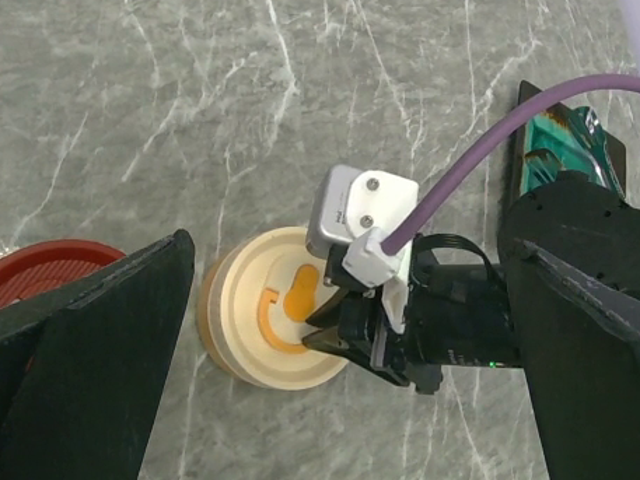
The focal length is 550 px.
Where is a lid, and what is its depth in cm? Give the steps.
Pixel: (262, 291)
Edges: (257, 237), (278, 388)
Size in pixels = √((278 - 257)² + (388 - 237)²) = 152 px
True size ≈ 10.4 cm
Distance from the camera = focal length × true size / size in pixels = 550 × 10.4 / 152 = 37.6 cm
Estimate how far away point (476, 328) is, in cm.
28.1
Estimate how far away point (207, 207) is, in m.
0.44
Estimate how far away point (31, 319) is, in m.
0.09
